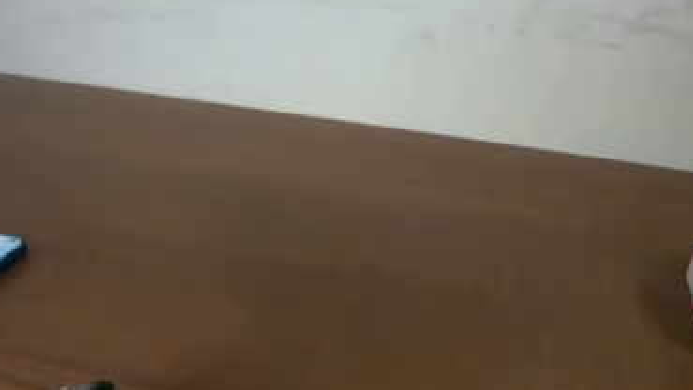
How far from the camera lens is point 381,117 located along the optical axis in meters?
0.642

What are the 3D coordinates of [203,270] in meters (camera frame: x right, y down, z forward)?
(-0.094, 0.051, 0.420)

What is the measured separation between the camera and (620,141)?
22.91 inches

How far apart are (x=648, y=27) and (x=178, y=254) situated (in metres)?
0.445

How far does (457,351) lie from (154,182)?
0.982ft

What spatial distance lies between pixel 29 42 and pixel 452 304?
0.581m

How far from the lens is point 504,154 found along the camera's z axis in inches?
23.42

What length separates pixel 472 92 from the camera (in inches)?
23.72

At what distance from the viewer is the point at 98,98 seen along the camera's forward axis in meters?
0.685

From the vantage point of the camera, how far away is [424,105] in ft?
2.044

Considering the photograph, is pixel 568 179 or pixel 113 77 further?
pixel 113 77

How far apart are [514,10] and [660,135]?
0.191m

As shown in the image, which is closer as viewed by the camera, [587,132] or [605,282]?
[605,282]

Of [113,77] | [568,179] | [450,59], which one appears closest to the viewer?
[568,179]

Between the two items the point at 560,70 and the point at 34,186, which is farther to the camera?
the point at 560,70

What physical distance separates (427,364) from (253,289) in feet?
0.412

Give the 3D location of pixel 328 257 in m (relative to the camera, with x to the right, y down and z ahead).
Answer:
(-0.011, 0.044, 0.436)

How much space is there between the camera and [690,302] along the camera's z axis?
396 mm

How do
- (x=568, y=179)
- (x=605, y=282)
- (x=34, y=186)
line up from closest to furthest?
(x=605, y=282)
(x=34, y=186)
(x=568, y=179)

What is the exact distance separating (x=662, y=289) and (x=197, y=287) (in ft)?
1.044

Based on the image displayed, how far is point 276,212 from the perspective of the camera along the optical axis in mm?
487

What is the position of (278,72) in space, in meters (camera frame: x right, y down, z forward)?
(-0.069, -0.129, 0.650)

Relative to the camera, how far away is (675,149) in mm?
569
